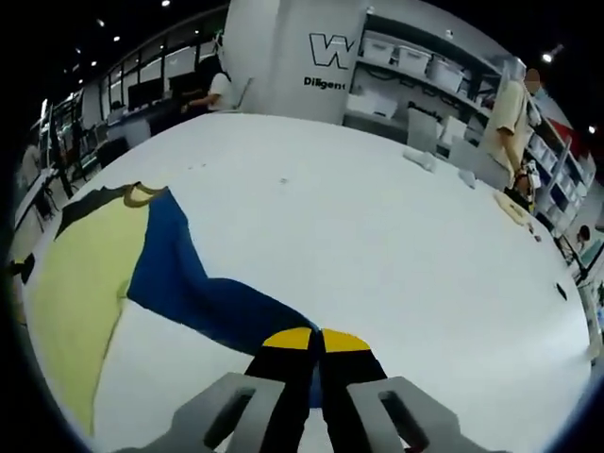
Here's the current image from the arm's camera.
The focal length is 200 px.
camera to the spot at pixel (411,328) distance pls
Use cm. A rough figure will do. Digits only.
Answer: 19
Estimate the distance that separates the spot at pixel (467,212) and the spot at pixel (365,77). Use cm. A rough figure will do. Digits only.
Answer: 221
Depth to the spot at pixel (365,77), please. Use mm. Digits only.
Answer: 1723
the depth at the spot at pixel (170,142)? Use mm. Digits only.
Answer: 509
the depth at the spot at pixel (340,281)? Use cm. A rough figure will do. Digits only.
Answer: 23
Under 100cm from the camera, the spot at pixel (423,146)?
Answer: No.
